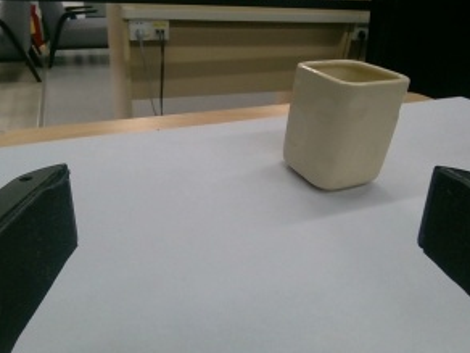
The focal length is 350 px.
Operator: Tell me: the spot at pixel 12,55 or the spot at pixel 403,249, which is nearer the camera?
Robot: spot at pixel 403,249
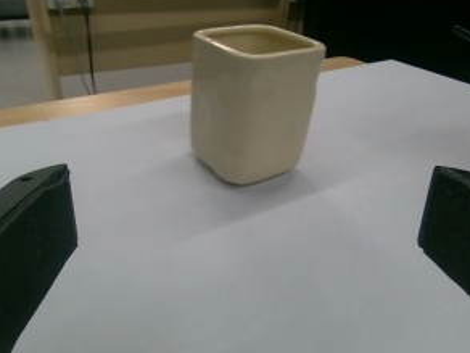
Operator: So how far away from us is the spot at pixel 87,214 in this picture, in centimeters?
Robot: 24.7
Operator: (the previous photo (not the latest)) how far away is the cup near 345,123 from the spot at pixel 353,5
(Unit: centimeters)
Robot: 137.1
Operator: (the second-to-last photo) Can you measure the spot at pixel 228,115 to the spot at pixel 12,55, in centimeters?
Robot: 316.5
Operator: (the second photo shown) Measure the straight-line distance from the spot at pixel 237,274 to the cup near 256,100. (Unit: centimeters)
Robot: 11.6
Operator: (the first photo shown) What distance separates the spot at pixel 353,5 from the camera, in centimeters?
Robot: 144.8
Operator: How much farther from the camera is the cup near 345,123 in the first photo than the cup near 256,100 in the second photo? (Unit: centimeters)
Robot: 6.5
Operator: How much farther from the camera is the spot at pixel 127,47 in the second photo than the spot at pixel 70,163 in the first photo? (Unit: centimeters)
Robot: 119.7
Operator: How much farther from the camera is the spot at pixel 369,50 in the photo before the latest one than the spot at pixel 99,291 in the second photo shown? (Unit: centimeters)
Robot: 143.0
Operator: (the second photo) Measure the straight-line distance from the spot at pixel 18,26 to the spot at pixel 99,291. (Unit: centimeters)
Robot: 433.2
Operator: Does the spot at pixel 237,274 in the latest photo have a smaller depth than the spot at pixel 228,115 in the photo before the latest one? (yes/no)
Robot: yes
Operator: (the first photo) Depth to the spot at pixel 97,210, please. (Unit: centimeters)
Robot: 29.3
